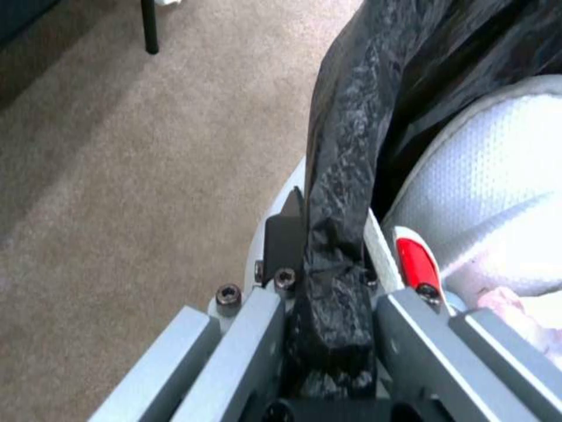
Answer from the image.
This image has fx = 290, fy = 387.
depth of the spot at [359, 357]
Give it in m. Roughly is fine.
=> About 0.08 metres
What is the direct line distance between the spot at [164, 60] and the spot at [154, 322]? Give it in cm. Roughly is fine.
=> About 40 centimetres
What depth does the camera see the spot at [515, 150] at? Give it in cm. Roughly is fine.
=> About 17 centimetres
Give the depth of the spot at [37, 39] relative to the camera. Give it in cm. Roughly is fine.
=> About 52 centimetres
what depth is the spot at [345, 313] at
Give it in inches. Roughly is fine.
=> About 3 inches
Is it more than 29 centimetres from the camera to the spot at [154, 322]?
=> Yes
